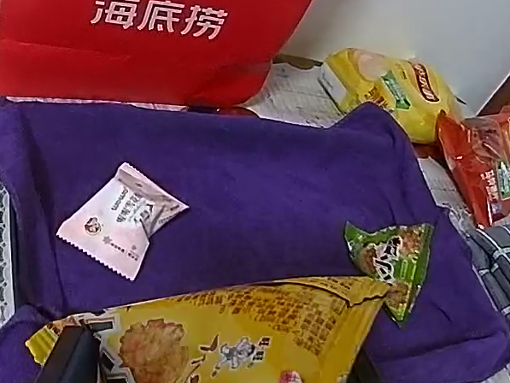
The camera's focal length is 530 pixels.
**Left or right: which way does the small white packet near (121, 219) travel to reach the purple cloth near (243, 202) in this shot?**
Right

**The small white packet near (121, 219) is the destination. Which way should the green packet near (393, 257) be pushed: left or right?**
Left

**The small white packet near (121, 219) doesn't move. Which direction in the frame, up or down, does the yellow snack bag near (226, 381) have to travel to reach it?**
Up

**The yellow snack bag near (226, 381) is where the green packet near (393, 257) needs to go. Does it have to move closer to the camera or farther from the camera?**
Closer

